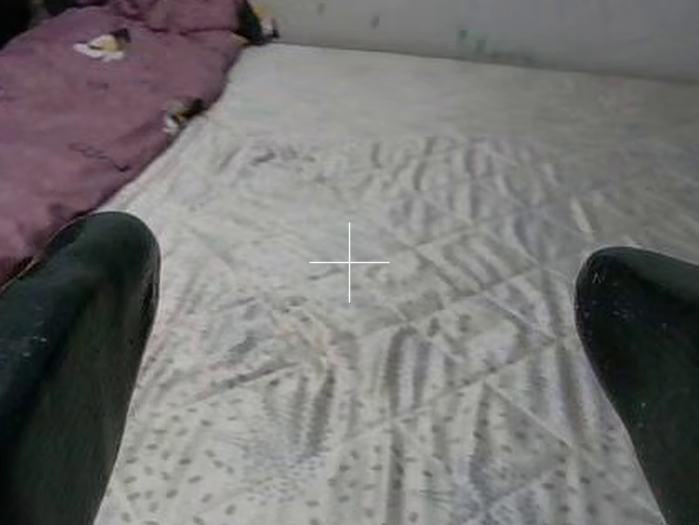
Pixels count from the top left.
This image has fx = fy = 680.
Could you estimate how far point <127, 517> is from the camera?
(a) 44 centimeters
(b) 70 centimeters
(a)
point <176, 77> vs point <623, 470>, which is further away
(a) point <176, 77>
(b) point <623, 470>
(a)
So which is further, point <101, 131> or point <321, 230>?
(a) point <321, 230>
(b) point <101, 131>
(b)
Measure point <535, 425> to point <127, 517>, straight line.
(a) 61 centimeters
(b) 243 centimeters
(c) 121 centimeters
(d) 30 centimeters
(d)
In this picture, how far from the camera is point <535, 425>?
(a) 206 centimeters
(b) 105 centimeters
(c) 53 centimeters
(c)
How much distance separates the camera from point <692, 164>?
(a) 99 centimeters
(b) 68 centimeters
(a)
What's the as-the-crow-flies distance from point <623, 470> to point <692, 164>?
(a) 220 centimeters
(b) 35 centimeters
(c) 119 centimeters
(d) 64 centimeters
(d)
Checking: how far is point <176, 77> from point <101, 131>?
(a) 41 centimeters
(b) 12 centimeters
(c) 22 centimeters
(c)
